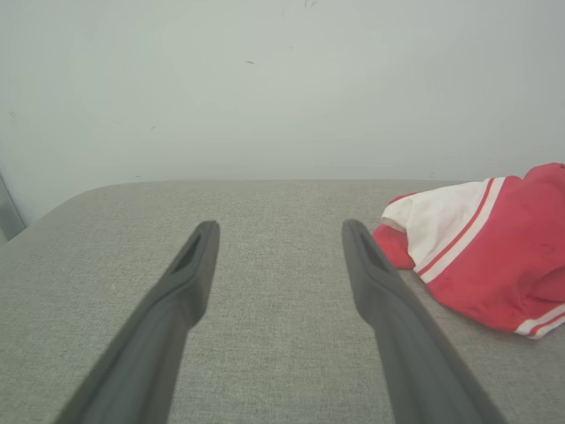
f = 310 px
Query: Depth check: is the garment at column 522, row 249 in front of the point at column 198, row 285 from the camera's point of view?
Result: nope
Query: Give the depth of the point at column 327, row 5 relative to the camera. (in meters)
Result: About 0.518 meters.
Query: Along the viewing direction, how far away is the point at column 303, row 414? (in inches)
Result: 7.6 inches or so.
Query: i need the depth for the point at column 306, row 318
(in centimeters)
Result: Depth: 25.1 centimeters.
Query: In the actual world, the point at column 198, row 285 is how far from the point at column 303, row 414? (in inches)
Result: That's roughly 6.3 inches.
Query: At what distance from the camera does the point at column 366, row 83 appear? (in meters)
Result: The point at column 366, row 83 sits about 0.573 meters away.
